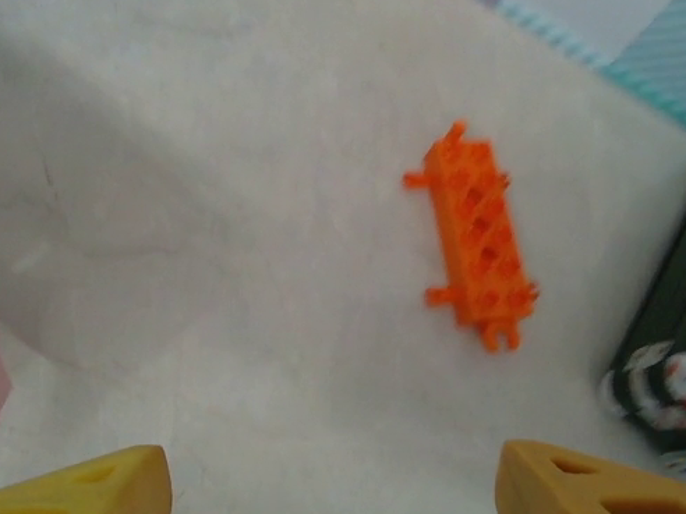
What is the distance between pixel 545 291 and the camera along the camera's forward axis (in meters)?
0.29

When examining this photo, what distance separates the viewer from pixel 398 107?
1.022ft

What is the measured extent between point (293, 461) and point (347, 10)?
10.10 inches

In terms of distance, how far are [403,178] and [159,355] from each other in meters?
0.15

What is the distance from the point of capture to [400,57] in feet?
1.07

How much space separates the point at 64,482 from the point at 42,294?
0.18 meters

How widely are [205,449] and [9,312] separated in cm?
10.0

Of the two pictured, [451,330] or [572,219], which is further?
[572,219]

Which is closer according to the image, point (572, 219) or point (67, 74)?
point (67, 74)

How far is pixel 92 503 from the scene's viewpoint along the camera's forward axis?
69 mm

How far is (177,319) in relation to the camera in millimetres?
238

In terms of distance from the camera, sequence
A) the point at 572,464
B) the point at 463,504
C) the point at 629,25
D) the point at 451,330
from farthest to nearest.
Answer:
the point at 629,25
the point at 451,330
the point at 463,504
the point at 572,464

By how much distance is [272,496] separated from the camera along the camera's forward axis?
0.723ft

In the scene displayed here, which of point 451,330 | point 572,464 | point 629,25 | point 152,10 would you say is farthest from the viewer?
point 629,25

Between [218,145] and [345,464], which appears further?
[218,145]

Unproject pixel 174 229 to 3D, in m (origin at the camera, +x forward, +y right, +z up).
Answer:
(0.253, -0.078, 0.013)

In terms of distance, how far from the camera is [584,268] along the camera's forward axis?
30.1 centimetres

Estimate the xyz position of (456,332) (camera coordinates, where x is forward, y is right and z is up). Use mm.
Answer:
(268, 55, -37)

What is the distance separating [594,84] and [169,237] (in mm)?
283

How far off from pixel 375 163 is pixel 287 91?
0.204ft

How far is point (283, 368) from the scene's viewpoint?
241 mm

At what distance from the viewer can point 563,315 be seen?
0.941 feet

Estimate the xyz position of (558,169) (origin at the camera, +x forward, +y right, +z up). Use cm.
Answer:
(32.3, 12.5, 5.1)
